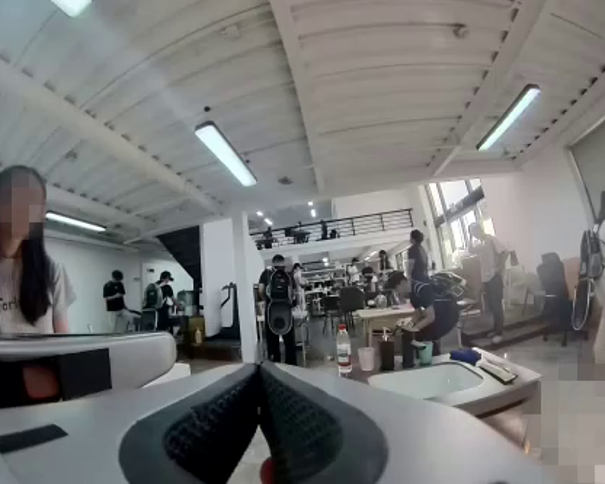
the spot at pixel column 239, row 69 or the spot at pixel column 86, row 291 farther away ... The spot at pixel column 86, row 291.
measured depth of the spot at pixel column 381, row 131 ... 268 cm.
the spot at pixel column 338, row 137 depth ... 270 cm.
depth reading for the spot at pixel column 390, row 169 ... 372 cm.
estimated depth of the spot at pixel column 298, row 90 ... 178 cm.
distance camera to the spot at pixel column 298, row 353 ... 336 cm.
